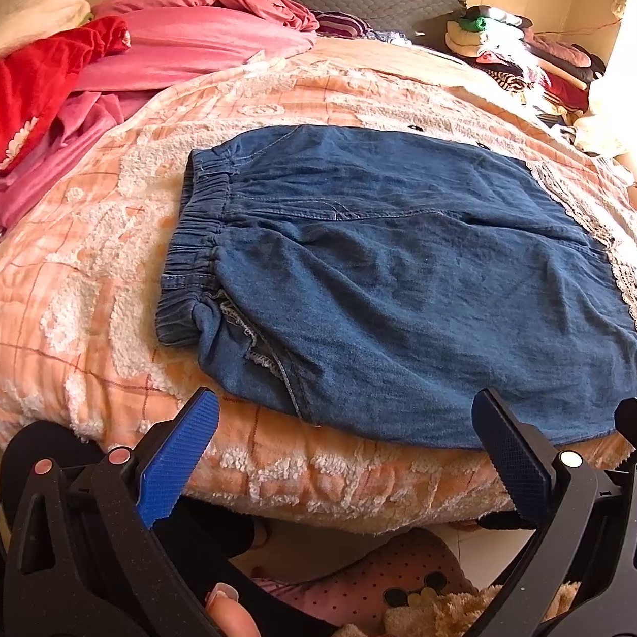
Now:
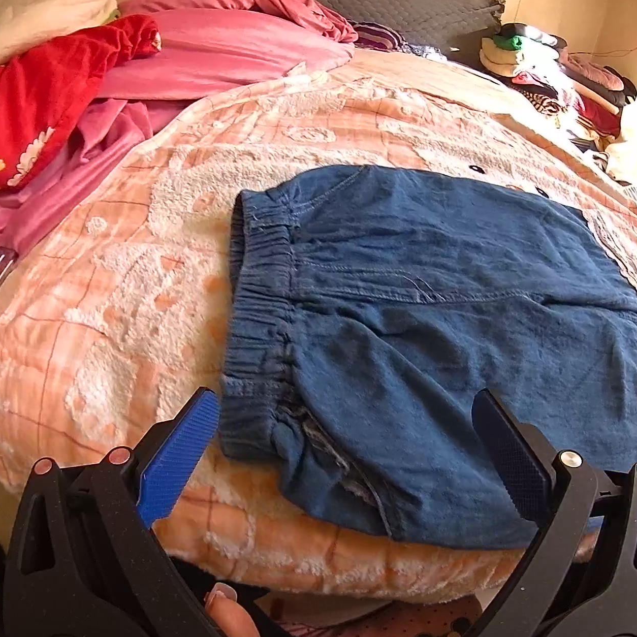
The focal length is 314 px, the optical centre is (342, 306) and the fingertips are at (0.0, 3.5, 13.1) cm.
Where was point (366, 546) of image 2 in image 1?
[283, 432]
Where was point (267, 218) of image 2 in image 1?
[212, 168]
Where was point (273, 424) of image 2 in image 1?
[195, 304]
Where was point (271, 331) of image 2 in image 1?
[203, 240]
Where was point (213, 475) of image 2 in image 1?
[150, 365]
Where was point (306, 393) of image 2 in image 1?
[223, 278]
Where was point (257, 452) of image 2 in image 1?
[182, 331]
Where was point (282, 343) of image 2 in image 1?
[210, 247]
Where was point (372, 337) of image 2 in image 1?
[285, 239]
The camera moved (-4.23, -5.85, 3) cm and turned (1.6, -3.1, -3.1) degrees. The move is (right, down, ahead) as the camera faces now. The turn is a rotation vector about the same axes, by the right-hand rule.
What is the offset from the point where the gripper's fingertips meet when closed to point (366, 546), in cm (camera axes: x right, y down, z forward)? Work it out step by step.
In image 1: (283, 432)
Lens distortion: too large to triangulate
Depth by eye ≈ 14.0 cm
Right of the camera ≈ 1.4 cm
Down from the camera ≈ 13.7 cm
From the fingertips = (right, down, depth) − fingertips = (1.4, 13.7, 14.0) − (0.0, 3.5, 13.1) = (1.4, 10.2, 0.9) cm
Would the fingertips close on that exact spot? no
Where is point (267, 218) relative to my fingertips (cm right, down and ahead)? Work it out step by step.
In image 1: (212, 168)
Lens distortion: too large to triangulate
Depth by eye ≈ 23.6 cm
Right of the camera ≈ -5.9 cm
Down from the camera ≈ -7.0 cm
From the fingertips = (right, down, depth) − fingertips = (-5.9, -7.0, 23.6) − (0.0, 3.5, 13.1) = (-5.9, -10.5, 10.5) cm
Would the fingertips close on that exact spot? no
